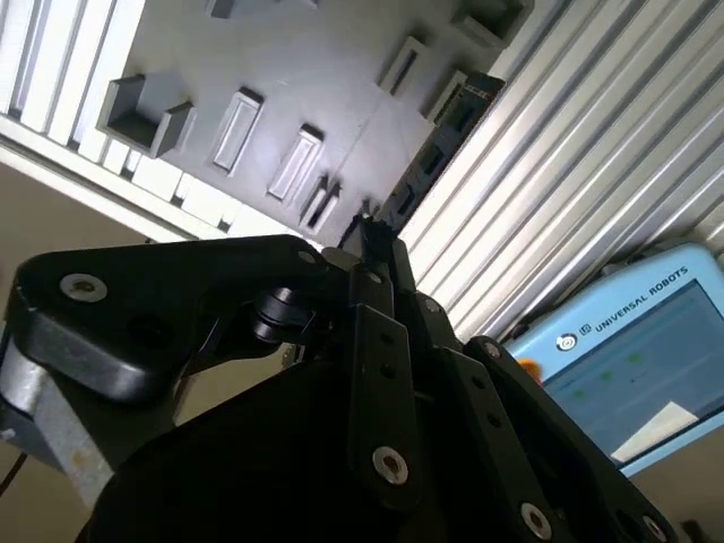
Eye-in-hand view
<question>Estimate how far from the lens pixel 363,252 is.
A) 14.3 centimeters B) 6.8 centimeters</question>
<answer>A)</answer>
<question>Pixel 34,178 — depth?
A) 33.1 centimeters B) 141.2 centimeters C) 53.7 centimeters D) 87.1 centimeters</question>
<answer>A)</answer>
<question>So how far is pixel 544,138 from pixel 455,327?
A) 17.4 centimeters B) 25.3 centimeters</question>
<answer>A)</answer>
